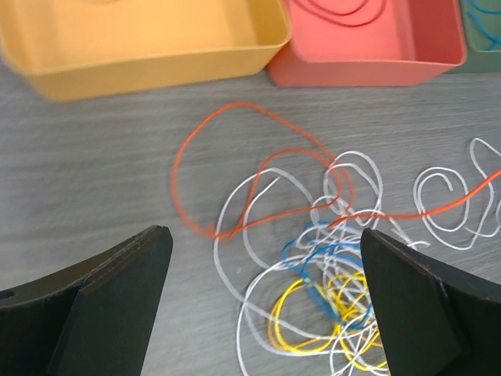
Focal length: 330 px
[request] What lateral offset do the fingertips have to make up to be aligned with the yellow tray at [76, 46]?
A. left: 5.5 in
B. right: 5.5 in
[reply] A
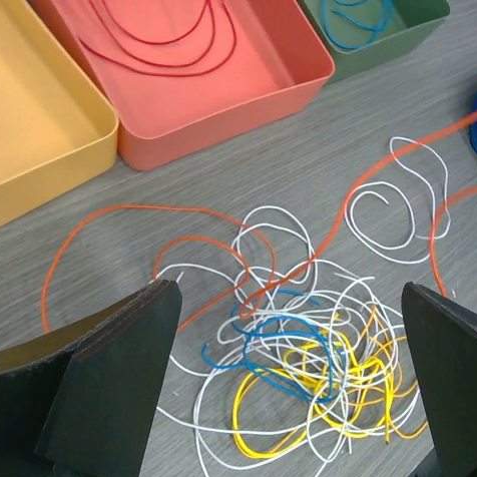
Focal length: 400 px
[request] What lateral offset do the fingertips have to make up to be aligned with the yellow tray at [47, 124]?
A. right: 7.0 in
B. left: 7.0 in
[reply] B
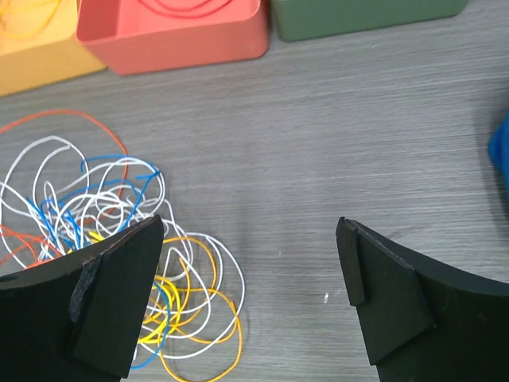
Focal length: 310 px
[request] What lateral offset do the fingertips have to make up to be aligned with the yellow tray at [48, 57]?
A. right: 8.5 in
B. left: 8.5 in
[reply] B
